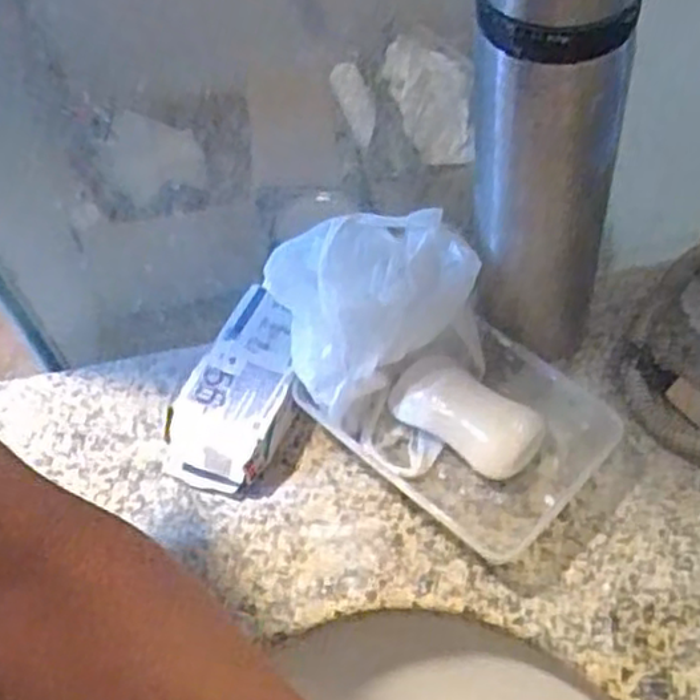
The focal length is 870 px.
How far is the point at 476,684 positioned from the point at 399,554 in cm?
9.6

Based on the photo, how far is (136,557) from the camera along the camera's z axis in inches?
15.19

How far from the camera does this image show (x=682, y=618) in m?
0.451

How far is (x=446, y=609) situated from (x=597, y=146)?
0.841ft

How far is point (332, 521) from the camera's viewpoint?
1.674ft

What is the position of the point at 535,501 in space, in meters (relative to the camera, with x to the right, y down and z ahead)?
(0.108, 0.087, 0.497)

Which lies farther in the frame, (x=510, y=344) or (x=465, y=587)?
(x=510, y=344)

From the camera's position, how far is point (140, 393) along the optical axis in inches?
22.62

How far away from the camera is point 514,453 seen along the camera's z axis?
496mm

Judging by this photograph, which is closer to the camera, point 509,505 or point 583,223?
point 583,223

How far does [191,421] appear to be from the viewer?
1.722ft

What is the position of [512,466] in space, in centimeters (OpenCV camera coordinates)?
(9.4, 6.7, 49.7)

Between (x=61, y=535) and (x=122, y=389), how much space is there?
0.717ft

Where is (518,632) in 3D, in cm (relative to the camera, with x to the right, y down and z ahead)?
(9.1, 15.1, 46.2)

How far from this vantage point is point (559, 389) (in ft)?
1.677

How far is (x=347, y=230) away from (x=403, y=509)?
16.4 centimetres

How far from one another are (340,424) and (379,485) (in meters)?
0.045

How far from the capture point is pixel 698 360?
53.7 cm

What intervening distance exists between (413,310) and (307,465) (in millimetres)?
117

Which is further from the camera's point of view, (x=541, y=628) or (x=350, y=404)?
(x=350, y=404)

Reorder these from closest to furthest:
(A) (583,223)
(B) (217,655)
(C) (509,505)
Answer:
(B) (217,655), (A) (583,223), (C) (509,505)

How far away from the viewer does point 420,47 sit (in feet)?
5.698

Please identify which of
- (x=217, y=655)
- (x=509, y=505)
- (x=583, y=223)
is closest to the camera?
(x=217, y=655)
